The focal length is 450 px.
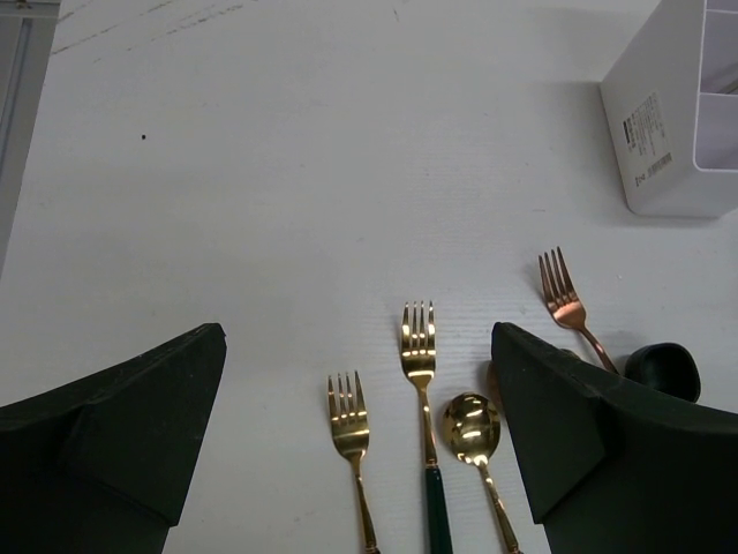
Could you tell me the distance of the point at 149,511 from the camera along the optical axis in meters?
0.10

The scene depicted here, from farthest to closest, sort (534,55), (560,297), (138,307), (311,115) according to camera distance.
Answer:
1. (534,55)
2. (311,115)
3. (560,297)
4. (138,307)

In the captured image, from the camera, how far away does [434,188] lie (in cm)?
36.4

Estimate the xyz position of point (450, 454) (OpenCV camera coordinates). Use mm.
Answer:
(52, 113, 298)

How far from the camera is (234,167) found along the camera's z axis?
0.35m

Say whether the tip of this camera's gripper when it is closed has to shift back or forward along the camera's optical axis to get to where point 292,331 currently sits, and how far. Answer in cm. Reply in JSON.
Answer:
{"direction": "forward", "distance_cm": 16.4}

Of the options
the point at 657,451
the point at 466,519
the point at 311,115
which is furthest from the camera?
the point at 311,115

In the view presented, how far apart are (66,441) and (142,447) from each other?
0.03 meters

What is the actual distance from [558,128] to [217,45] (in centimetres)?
30.8

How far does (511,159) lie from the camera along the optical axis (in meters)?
0.38

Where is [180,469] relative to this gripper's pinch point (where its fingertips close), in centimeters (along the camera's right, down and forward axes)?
(-4.4, 3.2, -3.2)

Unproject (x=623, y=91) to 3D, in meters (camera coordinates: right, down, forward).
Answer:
(0.216, -0.164, 0.383)

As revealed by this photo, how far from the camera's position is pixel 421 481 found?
0.954ft

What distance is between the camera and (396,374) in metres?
0.31

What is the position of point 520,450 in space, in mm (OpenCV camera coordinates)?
(40, 46, 122)

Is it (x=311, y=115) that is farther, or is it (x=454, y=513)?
(x=311, y=115)

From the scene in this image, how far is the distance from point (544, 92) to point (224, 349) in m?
0.38

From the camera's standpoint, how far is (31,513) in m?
0.07

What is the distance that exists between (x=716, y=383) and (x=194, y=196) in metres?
0.42

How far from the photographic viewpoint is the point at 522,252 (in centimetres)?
35.4

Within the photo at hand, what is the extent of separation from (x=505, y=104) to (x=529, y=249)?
141 millimetres

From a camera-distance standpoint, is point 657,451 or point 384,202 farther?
point 384,202

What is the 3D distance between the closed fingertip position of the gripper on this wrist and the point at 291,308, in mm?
177

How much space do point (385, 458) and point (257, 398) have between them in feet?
0.30

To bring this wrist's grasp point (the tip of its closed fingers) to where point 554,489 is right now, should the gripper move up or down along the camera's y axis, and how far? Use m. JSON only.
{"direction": "down", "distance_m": 0.030}

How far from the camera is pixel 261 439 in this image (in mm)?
289
